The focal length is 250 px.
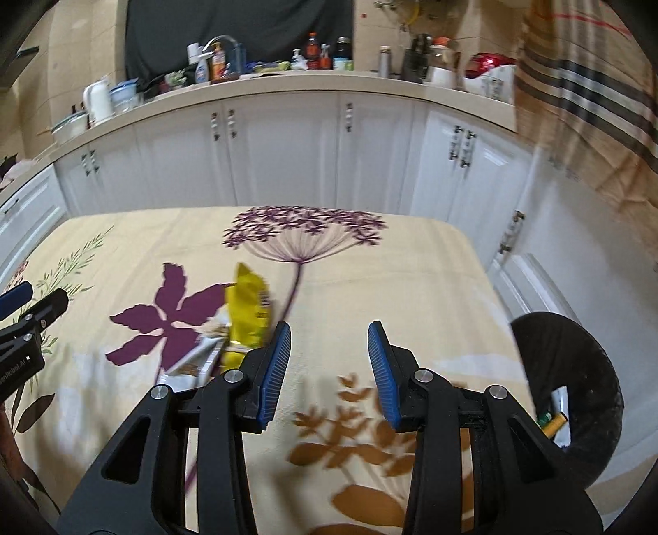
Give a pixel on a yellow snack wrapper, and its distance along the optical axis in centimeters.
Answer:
(248, 312), 15.7 centimeters

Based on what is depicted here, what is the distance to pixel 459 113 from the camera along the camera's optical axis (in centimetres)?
63.1

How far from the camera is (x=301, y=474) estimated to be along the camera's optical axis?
0.101 m

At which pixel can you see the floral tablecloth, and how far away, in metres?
[370, 263], 0.227 metres

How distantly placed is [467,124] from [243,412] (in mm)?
845

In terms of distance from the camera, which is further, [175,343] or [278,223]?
[278,223]

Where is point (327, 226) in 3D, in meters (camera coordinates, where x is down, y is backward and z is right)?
(-0.041, -0.269, -0.004)

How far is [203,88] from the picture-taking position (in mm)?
686

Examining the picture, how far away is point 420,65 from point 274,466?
4.819 ft

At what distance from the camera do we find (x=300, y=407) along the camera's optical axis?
0.132m

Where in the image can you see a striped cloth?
[592, 82]

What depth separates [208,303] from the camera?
0.622ft

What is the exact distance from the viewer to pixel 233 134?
0.851 meters

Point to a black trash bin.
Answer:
(575, 370)

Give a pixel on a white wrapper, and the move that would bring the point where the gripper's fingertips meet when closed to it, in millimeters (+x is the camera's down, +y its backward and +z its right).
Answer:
(196, 358), offset (24, -10, -87)

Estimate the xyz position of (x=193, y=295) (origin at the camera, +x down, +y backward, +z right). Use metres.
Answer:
(0.026, -0.195, -0.118)

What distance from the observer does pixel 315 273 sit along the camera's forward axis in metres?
0.217

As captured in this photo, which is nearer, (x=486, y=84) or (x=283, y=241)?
(x=283, y=241)

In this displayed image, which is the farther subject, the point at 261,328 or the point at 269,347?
the point at 261,328

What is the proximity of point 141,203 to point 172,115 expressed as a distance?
478mm

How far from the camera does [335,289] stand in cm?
20.3

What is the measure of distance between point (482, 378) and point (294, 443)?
12.9 centimetres
